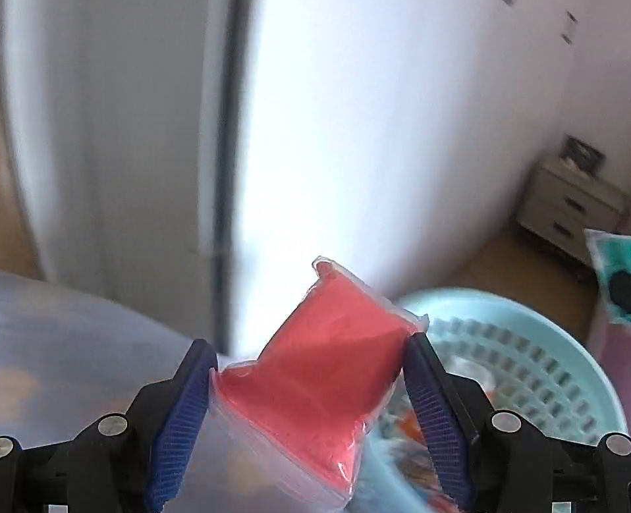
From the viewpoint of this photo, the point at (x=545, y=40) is 111.7 cm away.
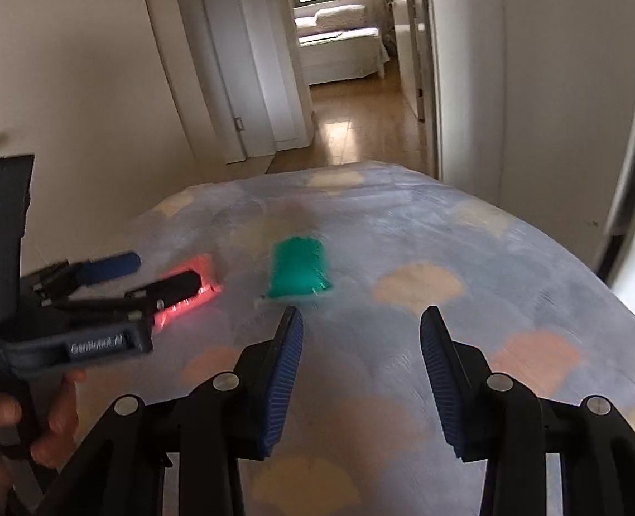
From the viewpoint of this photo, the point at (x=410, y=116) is 237.1 cm away.
